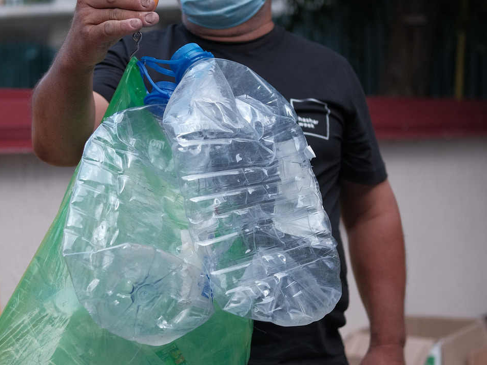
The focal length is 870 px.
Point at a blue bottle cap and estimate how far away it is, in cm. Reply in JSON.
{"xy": [187, 58], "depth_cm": 94.0}
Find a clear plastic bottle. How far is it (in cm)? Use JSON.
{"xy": [249, 192], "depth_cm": 94.1}
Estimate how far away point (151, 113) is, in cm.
96.8
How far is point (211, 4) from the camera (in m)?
1.198
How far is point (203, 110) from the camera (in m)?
0.921
